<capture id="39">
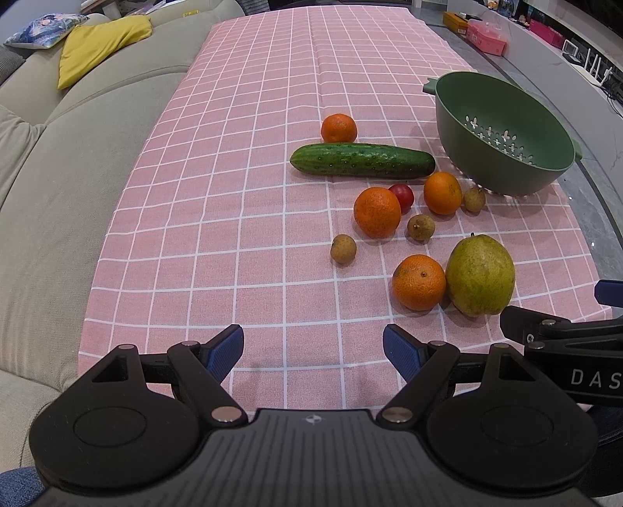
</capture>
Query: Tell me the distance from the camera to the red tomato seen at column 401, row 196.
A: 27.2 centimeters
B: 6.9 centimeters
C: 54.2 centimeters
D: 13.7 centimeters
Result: A
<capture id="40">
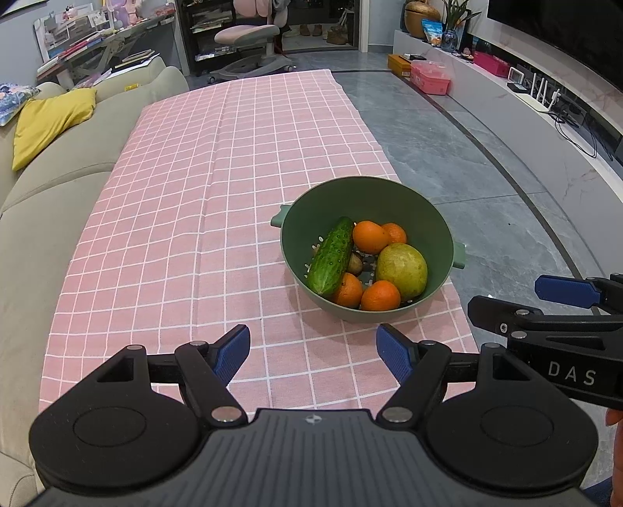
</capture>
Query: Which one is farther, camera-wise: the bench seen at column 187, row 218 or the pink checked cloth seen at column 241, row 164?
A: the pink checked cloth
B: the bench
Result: A
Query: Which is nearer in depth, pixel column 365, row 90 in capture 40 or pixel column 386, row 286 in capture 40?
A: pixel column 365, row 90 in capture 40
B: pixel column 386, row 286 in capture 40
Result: B
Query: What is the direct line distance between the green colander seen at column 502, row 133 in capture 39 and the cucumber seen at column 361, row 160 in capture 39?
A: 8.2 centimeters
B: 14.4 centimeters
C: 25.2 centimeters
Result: C
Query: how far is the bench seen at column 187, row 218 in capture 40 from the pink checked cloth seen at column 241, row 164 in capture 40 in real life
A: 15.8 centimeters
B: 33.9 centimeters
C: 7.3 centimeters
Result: A
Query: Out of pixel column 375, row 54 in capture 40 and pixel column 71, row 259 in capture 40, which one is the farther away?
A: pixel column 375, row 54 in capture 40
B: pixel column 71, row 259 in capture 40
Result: A
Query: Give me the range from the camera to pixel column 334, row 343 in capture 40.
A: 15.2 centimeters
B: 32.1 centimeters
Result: B
